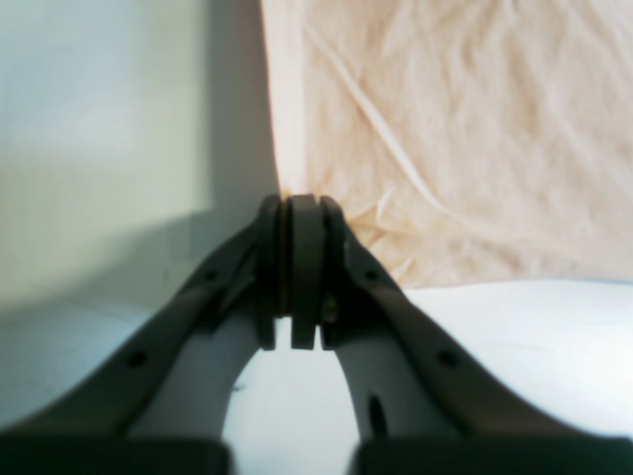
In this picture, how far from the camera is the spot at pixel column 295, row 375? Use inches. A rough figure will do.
It's about 5in away.
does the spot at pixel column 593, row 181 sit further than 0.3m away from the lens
no
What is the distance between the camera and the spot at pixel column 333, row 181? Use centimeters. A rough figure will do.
Its depth is about 12cm.
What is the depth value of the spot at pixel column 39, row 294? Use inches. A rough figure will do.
4in or so.
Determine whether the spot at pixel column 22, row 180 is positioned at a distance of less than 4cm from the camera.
no
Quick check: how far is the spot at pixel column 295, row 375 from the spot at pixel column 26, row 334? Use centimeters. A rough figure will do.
approx 8cm
